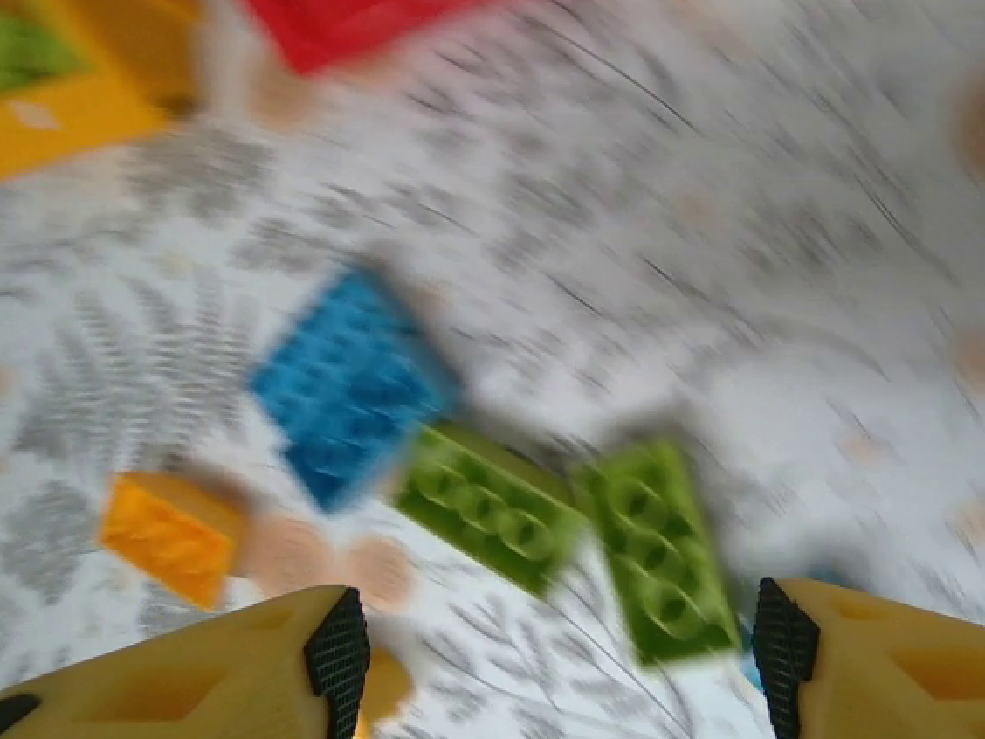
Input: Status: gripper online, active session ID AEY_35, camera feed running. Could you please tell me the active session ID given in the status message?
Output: The active session ID is AEY_35.
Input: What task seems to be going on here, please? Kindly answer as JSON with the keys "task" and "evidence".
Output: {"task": "picking up or sorting toy bricks", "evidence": "an open gripper is above loose toy bricks on a patterned cloth"}
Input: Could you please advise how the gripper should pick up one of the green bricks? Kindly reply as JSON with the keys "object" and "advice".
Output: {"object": "green brick", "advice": "Line the jaws up with the brick's two long sides, close gently, and avoid bumping the neighbouring bricks."}
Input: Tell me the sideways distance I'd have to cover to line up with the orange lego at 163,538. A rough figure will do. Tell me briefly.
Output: About 15 cm to the left, I think.
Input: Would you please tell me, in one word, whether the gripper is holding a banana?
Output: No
